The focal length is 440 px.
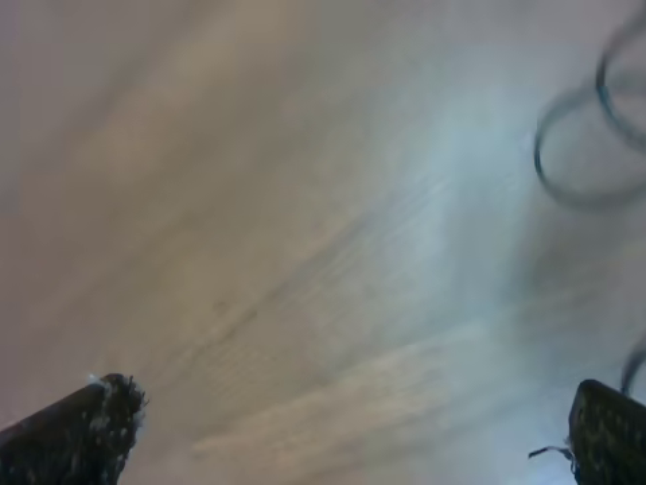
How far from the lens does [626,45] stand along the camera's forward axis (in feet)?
0.936

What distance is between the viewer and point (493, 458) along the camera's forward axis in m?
0.352

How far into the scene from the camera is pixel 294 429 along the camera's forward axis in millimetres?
431

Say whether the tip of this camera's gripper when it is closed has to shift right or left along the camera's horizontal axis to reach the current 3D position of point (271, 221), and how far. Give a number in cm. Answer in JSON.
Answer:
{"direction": "left", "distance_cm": 5.6}

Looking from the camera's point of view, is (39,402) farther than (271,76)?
Yes

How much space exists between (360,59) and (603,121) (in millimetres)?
197

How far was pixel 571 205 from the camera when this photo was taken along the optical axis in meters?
0.310

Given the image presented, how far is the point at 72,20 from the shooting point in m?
0.422

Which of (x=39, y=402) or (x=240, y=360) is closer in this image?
(x=240, y=360)

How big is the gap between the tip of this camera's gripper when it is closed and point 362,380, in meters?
0.315

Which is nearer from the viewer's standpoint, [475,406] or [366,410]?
[475,406]

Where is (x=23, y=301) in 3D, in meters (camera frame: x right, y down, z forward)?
(-0.376, 0.074, 0.581)

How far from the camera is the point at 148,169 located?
475 millimetres

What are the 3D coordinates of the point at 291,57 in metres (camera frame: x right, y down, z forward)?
(-0.028, -0.166, 0.394)

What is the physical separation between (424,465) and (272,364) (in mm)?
168

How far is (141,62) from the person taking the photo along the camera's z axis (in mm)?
463

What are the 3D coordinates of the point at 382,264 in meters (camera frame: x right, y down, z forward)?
(0.053, 0.019, 0.376)

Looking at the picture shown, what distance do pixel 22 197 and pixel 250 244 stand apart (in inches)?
12.98

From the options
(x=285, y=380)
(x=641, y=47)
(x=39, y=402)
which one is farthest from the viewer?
(x=39, y=402)

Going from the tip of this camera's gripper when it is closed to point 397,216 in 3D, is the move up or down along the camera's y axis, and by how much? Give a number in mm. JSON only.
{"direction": "up", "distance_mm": 57}

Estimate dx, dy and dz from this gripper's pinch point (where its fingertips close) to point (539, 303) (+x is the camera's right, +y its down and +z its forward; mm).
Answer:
(160, 13, 231)

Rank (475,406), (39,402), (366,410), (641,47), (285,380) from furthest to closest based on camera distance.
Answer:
(39,402), (285,380), (366,410), (475,406), (641,47)

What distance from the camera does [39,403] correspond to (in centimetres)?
58.9

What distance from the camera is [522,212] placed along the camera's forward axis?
0.325m

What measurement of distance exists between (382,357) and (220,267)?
0.607 ft

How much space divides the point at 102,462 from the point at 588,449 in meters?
0.096

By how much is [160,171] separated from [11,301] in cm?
30.0
